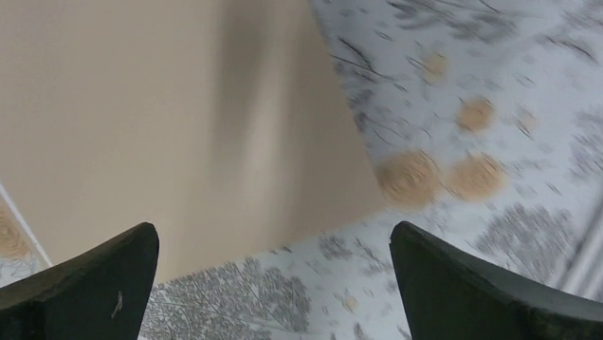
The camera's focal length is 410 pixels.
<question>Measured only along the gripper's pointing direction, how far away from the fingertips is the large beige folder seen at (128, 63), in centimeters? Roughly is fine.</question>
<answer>13 cm</answer>
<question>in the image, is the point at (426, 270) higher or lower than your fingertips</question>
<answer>lower</answer>
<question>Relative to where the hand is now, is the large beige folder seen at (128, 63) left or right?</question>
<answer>left</answer>
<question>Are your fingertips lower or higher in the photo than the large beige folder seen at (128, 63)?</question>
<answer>lower</answer>
